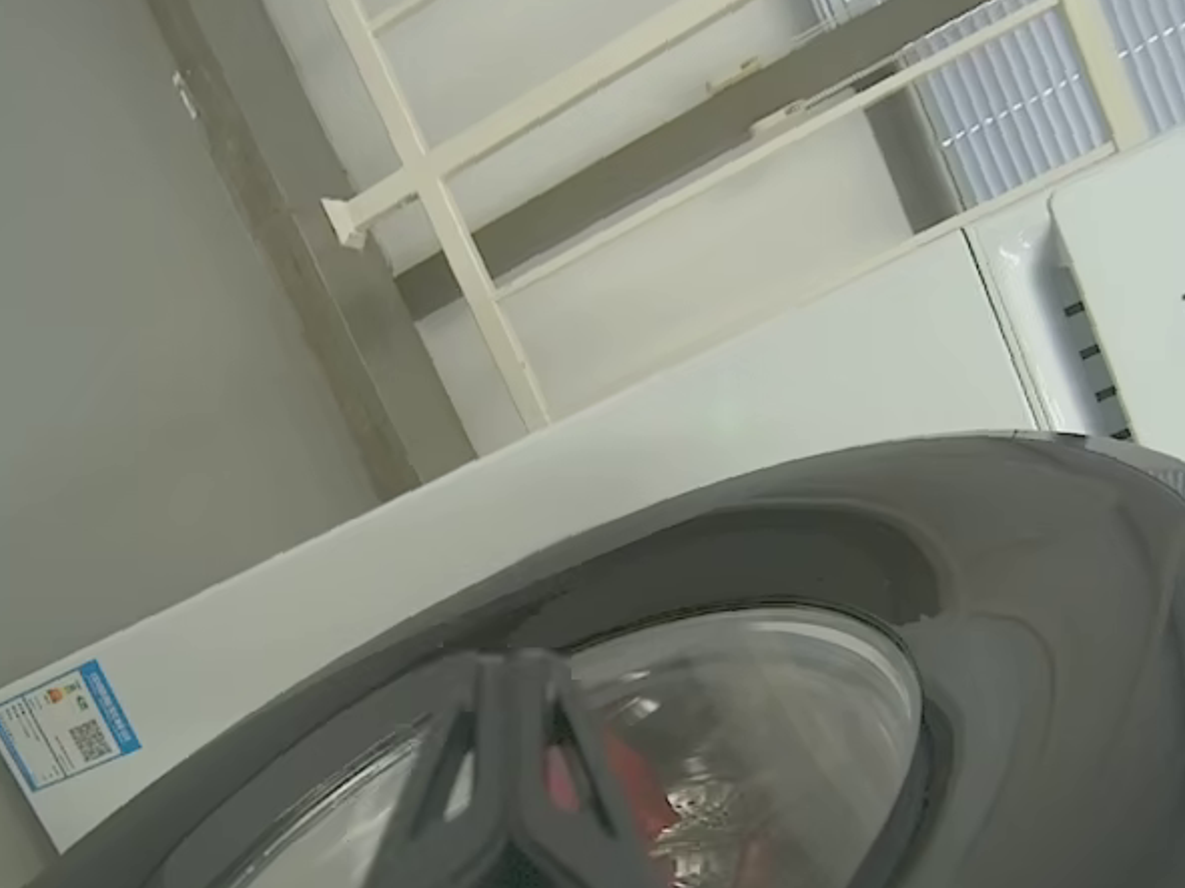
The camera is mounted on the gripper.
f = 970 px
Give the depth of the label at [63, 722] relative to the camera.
Roughly 62.7 centimeters from the viewpoint.

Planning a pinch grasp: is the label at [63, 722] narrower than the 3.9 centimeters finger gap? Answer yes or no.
no

